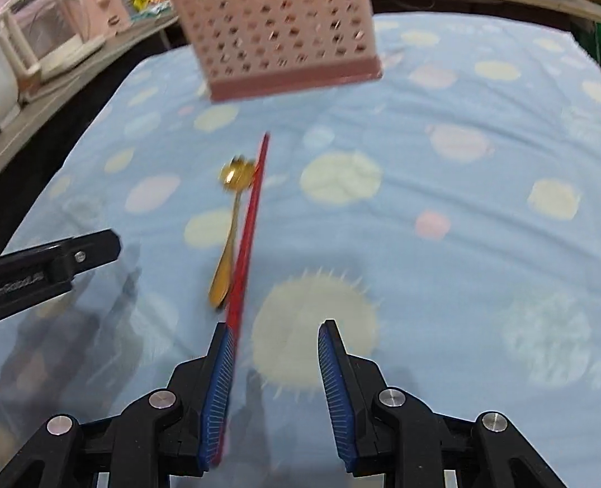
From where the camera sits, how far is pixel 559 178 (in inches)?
7.30

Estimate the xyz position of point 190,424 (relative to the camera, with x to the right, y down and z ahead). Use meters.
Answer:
(-0.025, 0.042, 0.070)

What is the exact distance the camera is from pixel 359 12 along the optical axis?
0.257m

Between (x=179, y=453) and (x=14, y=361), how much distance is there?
22.1 centimetres

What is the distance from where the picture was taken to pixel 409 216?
193 mm

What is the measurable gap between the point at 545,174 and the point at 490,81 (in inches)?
5.33

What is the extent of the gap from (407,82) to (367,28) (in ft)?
0.207

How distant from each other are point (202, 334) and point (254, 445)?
0.214ft

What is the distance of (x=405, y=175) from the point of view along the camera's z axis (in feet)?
0.701

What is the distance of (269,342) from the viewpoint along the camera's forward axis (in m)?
0.162

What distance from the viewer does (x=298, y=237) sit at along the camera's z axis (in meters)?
0.200

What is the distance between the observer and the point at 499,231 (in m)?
0.173

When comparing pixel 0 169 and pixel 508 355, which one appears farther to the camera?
pixel 0 169

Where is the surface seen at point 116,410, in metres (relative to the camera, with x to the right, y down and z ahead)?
(-0.096, 0.088, 0.149)

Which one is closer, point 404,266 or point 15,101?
point 404,266

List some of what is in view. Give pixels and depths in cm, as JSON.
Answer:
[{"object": "pink perforated holder", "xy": [279, 35], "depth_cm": 27.9}, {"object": "blue spotted tablecloth", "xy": [469, 164], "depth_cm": 20.9}, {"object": "red chopstick", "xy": [249, 231], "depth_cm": 21.1}]

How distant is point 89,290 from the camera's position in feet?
0.679

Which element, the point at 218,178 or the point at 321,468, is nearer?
the point at 321,468
